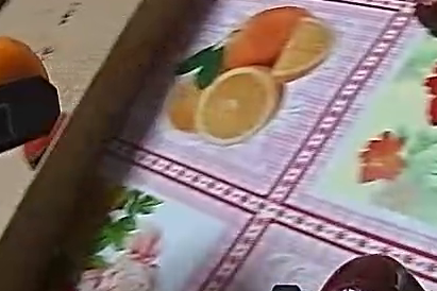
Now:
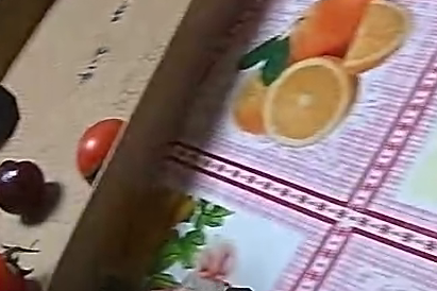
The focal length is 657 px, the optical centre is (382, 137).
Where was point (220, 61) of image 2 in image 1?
[159, 65]
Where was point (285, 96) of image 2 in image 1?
[216, 100]
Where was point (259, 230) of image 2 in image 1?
[187, 218]
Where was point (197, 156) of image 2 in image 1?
[133, 151]
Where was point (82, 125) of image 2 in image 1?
hidden
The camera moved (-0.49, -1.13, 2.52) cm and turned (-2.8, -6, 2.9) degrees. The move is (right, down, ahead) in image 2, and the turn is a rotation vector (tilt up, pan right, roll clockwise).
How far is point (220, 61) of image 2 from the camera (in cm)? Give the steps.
Match in image 1: (159, 65)
Lens distortion: too large to triangulate
Estimated depth ≈ 32.1 cm
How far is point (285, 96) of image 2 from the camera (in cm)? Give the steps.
Match in image 1: (216, 100)
Lens distortion: small
Without the rotation = (216, 100) rotated by (2.8, 6, -2.9) degrees = (285, 75)
Shift in y = 75 - 96 = -21 px
Pixels from centre = 75 - 137 = -62 px
Depth = (focal length × move down - pixels from centre × move ahead) / shift = (657 × (-1.13) - (-62) × 2.52) / (-21) = (-742.41 - (-156.24)) / (-21) = -586.17 / (-21) = 27.9 cm
